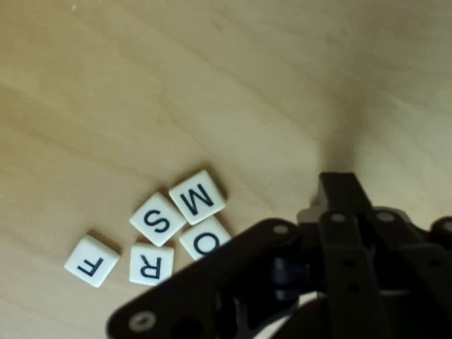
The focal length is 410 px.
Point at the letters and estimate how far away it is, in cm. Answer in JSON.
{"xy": [158, 221], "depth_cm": 17.5}
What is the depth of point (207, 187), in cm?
17.1
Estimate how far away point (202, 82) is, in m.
0.164
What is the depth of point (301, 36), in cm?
15.8
